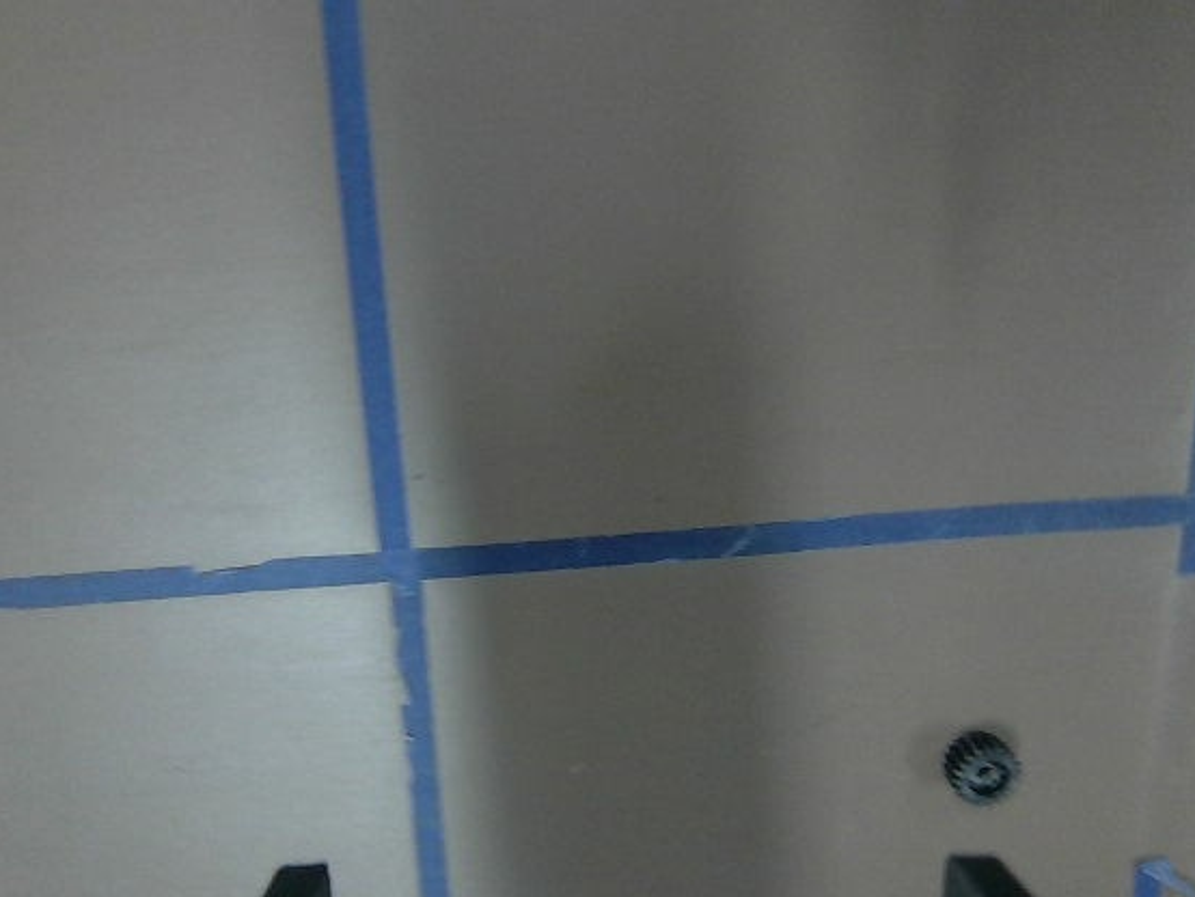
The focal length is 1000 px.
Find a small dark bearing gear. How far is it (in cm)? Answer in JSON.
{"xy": [982, 766], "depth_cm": 32.5}
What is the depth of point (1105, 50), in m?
0.268
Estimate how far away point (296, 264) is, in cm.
28.4
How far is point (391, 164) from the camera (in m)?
0.276
